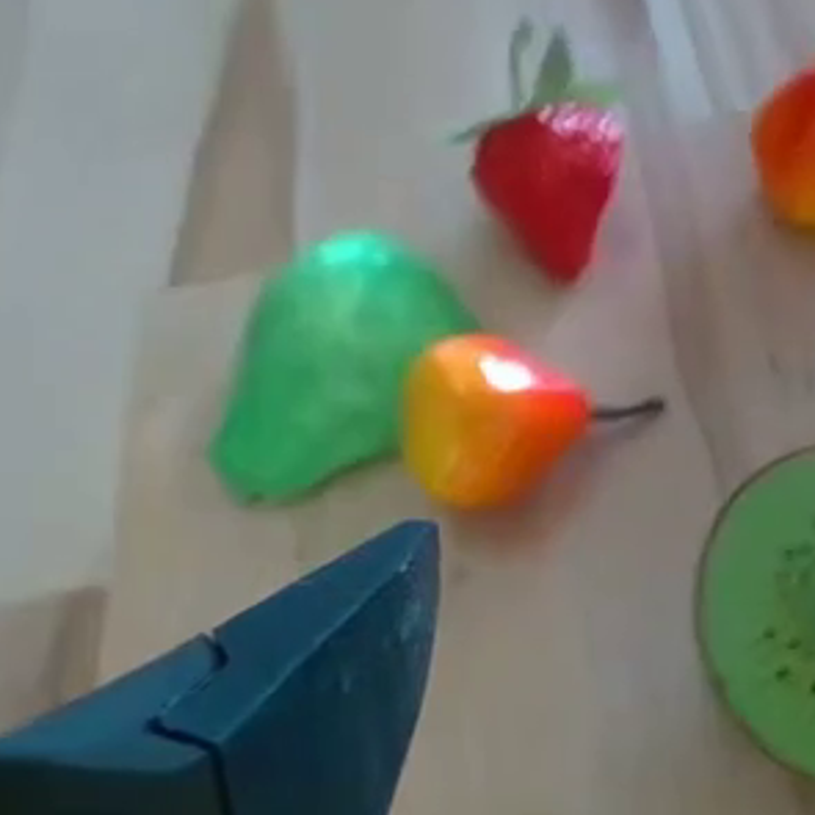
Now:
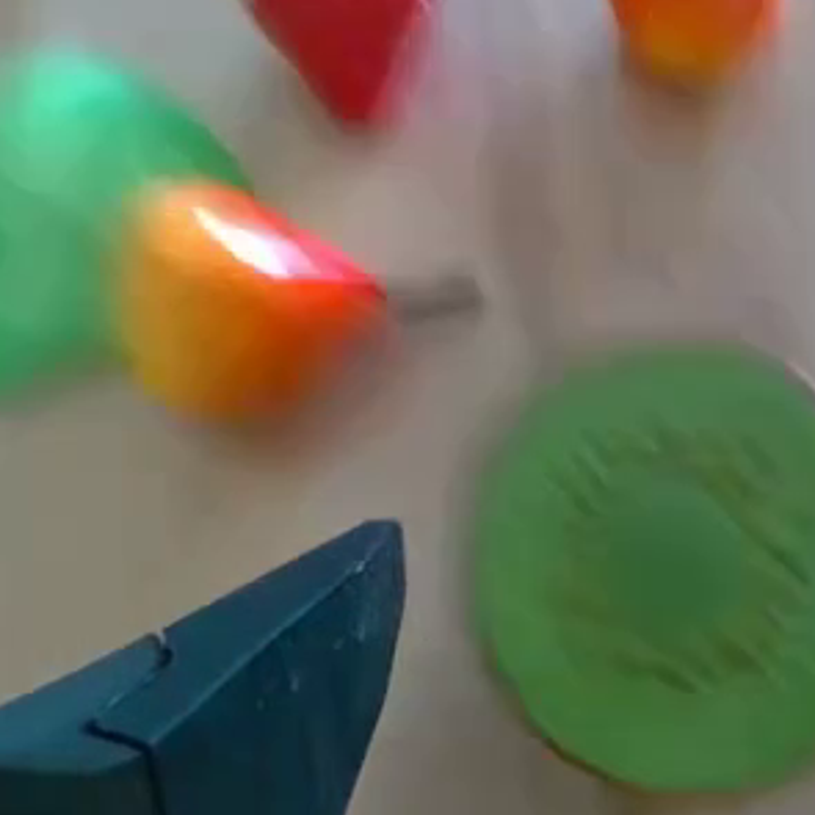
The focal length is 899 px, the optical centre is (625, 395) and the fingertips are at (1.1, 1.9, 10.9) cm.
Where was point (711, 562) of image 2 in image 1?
out of view
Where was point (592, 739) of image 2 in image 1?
[798, 743]
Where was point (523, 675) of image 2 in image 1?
[744, 696]
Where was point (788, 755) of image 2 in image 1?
out of view
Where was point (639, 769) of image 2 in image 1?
out of view
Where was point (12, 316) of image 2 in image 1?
[313, 430]
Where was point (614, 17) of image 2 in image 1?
[766, 188]
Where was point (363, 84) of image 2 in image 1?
[572, 246]
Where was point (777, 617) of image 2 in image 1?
out of view
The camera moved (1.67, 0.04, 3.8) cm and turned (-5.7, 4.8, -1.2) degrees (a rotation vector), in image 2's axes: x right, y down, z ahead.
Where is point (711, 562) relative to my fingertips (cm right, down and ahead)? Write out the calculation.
Same point in image 1: out of view, so can't triangulate
Depth ≈ 9.7 cm
Right of the camera = (x − centre x) × depth ÷ focal length = (711 − 625) × 9.7 ÷ 899 = 0.9 cm
Down from the camera = (y − centre y) × depth ÷ focal length = (562 − 395) × 9.7 ÷ 899 = 1.8 cm
Offset = (right, down, depth) − fingertips = (0.9, 1.8, 9.7) − (1.1, 1.9, 10.9) = (-0.2, -0.1, -1.2) cm
Would closing now pinch that exact spot? yes
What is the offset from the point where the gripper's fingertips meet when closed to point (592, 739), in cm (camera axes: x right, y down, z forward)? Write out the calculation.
Same point in image 1: (798, 743)
Lens distortion: small
Corrected for the turn = (798, 743) rotated by (5.7, -4.8, 1.2) degrees = (711, 643)
Disparity in x = 711 − 592 = 119 px
Pixels from centre = 711 − 625 = 86 px
Depth = (focal length × move right − pixels from centre × move ahead) ÷ disparity = (899 × 1.67 − 86 × 3.8) ÷ 119 = (1501.33 − 326.8) ÷ 119 = 1174.53 ÷ 119 = 9.9 cm
Right of the camera = (x − centre x) × depth ÷ focal length = (592 − 625) × 9.9 ÷ 899 = -0.4 cm
Down from the camera = (y − centre y) × depth ÷ focal length = (739 − 395) × 9.9 ÷ 899 = 3.8 cm
Offset = (right, down, depth) − fingertips = (-0.4, 3.8, 9.9) − (1.1, 1.9, 10.9) = (-1.5, 1.9, -1.0) cm
Would closing now pinch that exact spot? maybe
